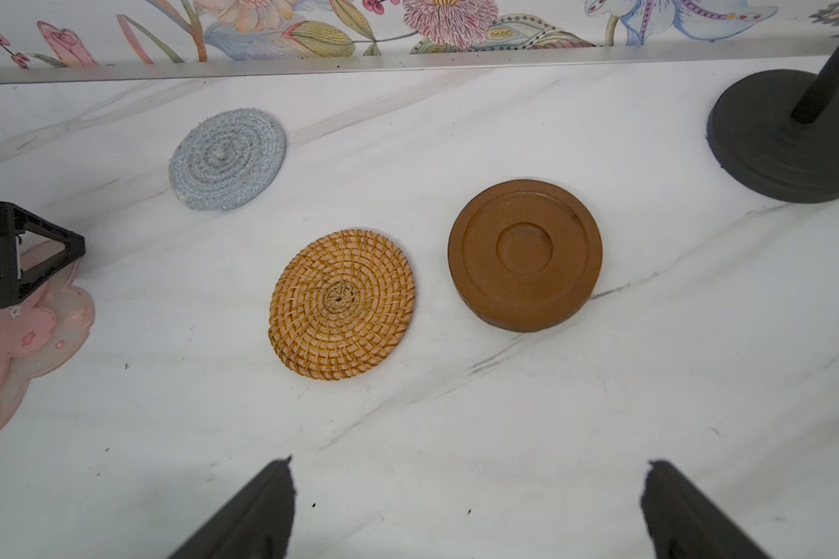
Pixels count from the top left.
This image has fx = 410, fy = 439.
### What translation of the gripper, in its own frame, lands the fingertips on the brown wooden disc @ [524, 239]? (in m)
right 0.039, down 0.037 and forward 0.214

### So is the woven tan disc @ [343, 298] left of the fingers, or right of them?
left

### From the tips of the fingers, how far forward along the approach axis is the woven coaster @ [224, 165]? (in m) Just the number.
0.302

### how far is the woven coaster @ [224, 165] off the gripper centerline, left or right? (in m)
left 0.221

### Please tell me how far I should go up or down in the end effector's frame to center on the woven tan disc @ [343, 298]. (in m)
down 0.071

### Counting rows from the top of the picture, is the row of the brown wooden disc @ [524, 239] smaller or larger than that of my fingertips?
smaller

